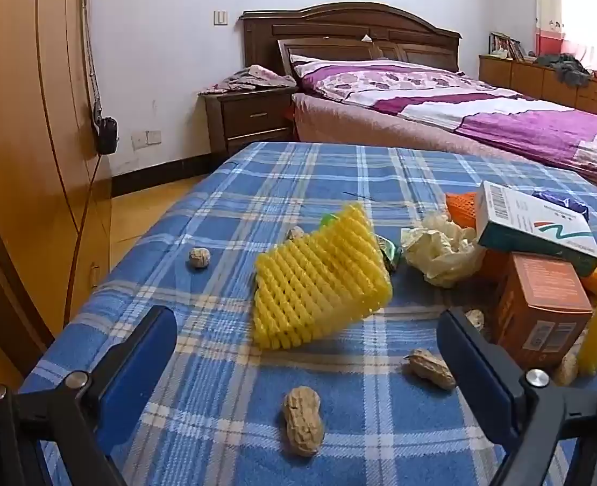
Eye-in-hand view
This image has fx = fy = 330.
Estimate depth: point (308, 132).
About 163.4cm

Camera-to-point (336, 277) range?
About 17.3cm

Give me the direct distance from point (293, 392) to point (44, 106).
About 75.7cm

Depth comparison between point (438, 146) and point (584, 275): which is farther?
Point (438, 146)

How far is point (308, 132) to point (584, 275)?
About 160.3cm

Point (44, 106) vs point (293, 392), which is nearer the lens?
Point (293, 392)

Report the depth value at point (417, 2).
About 211.9cm

